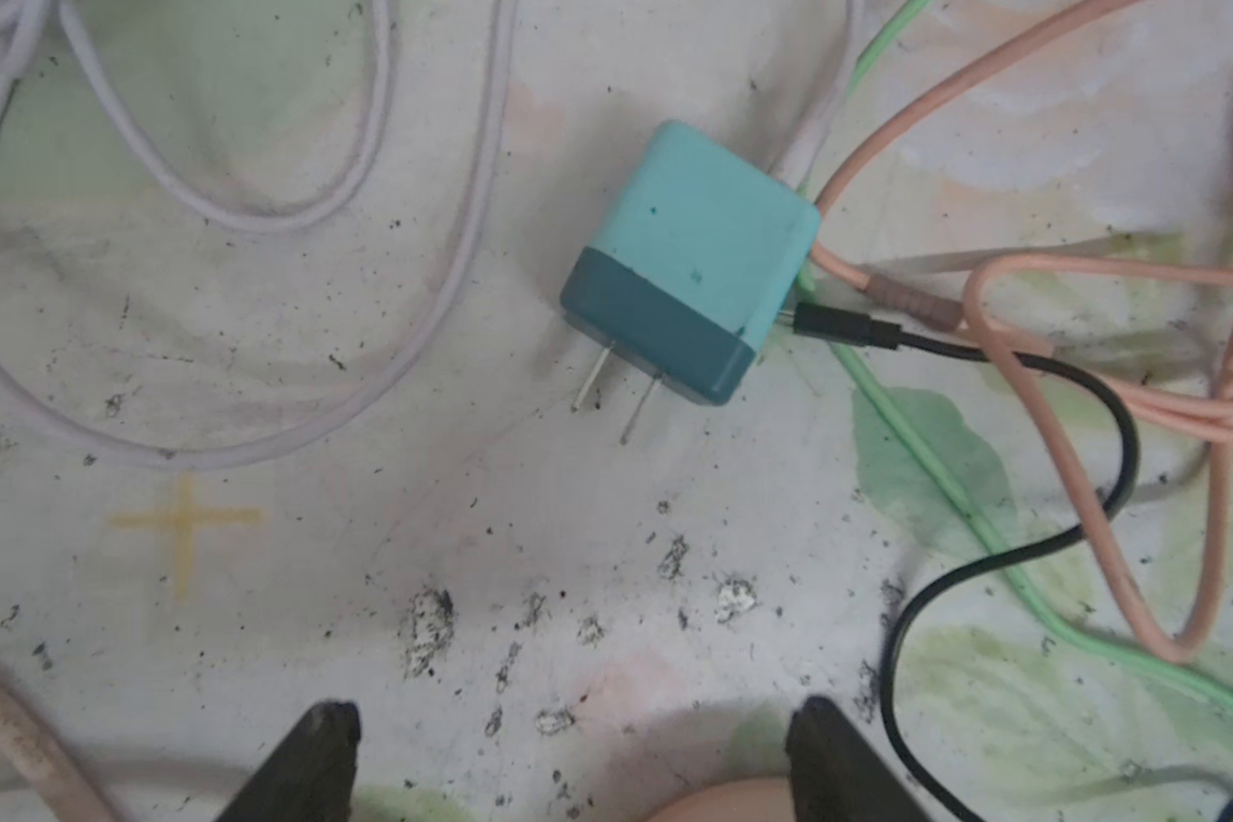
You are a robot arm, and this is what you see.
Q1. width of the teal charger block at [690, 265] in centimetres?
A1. My estimate is 4.0 cm.

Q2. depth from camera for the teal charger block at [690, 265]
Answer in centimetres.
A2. Estimated at 14.9 cm.

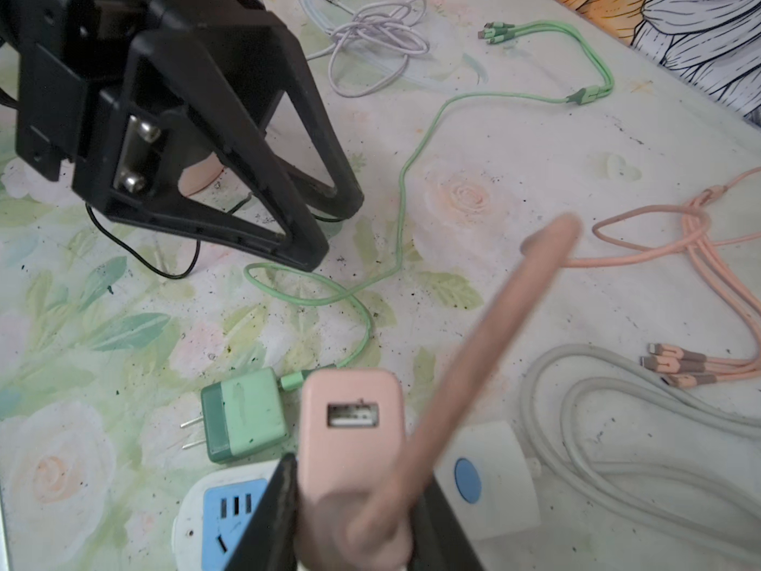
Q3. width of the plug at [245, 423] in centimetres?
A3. My estimate is 4.6 cm.

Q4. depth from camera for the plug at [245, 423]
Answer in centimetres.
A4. Estimated at 21.3 cm.

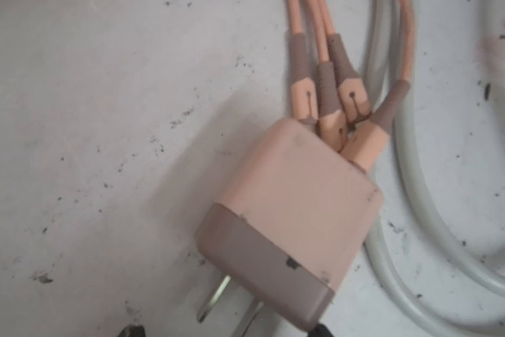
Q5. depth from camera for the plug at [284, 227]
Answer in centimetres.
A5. Estimated at 8.7 cm.

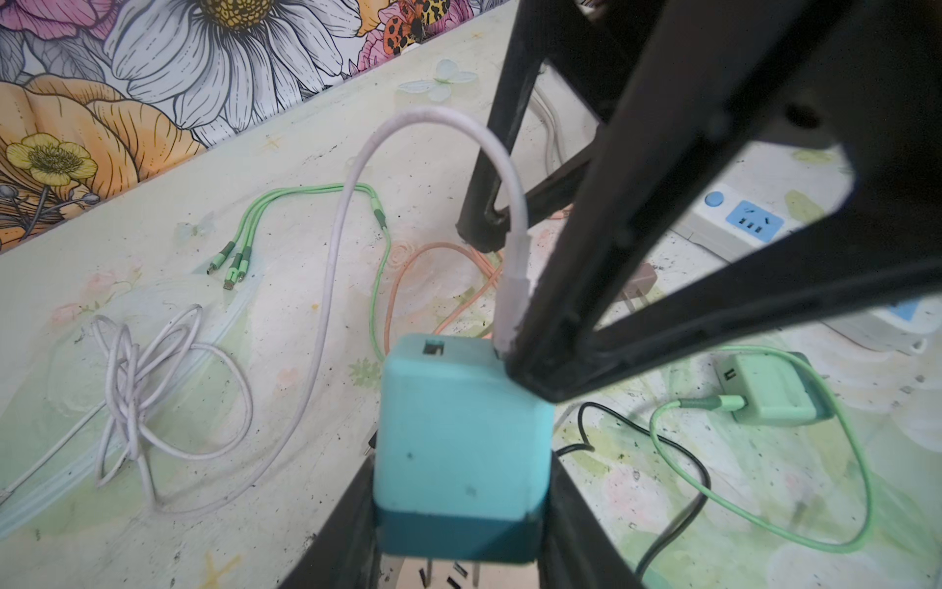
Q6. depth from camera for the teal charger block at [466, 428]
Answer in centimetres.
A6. Estimated at 7.2 cm.

